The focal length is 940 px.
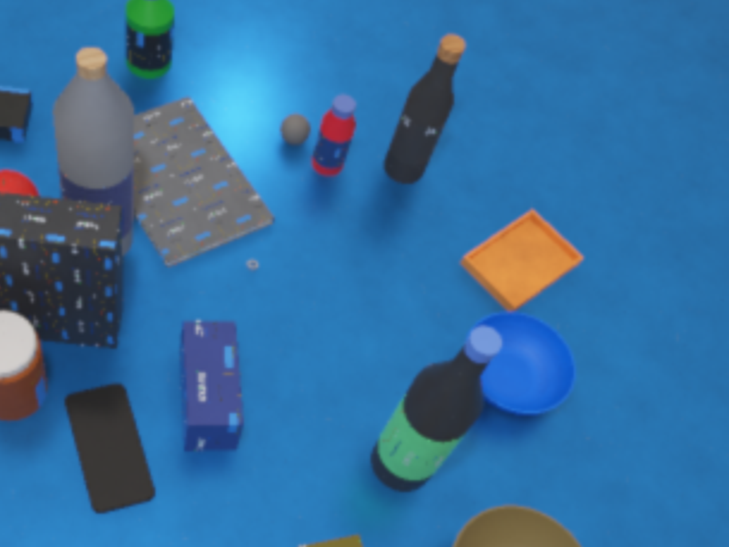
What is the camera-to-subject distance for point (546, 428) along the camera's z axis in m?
1.195

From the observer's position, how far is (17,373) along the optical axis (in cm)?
96.2

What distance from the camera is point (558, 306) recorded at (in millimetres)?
1304

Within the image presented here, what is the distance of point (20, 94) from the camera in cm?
127.1

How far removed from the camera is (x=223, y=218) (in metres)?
1.250

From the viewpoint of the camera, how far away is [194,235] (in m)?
1.225

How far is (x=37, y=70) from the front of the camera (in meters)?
1.338

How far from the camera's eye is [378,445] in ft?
3.557

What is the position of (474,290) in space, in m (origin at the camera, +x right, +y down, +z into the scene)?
(0.145, 0.024, 1.289)

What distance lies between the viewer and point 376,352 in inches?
47.33
